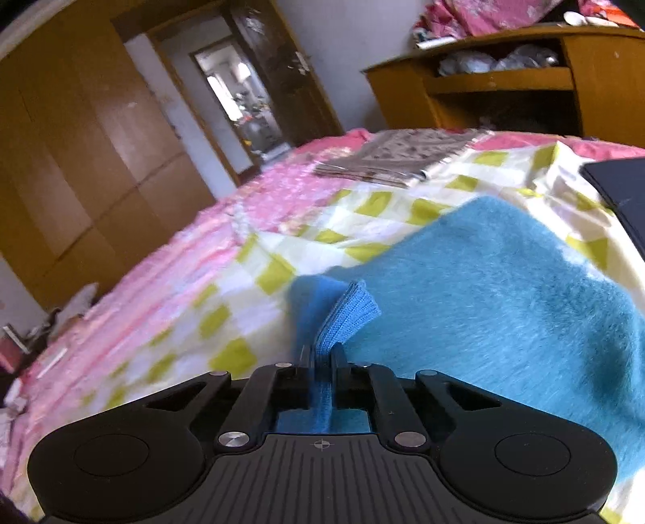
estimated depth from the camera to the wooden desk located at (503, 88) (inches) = 28
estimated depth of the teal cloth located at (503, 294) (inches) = 6
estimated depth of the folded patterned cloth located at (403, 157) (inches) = 24
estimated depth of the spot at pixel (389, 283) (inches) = 8
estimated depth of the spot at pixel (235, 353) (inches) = 13
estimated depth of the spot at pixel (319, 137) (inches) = 99
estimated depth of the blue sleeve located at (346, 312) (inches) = 6
